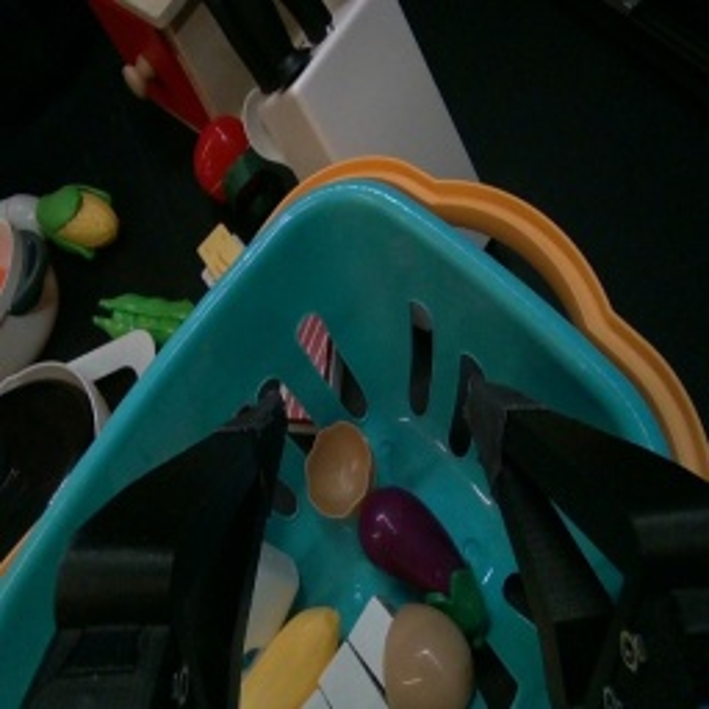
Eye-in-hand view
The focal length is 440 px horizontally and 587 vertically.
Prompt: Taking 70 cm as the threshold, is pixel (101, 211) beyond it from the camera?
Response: Nope

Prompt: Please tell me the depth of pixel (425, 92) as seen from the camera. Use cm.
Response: About 24.0 cm

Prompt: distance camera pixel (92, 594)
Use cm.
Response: About 6.9 cm

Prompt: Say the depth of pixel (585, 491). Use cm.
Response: About 8.4 cm

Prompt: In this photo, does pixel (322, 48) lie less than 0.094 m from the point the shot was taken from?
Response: Nope

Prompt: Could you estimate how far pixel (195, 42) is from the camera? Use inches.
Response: About 12.6 in

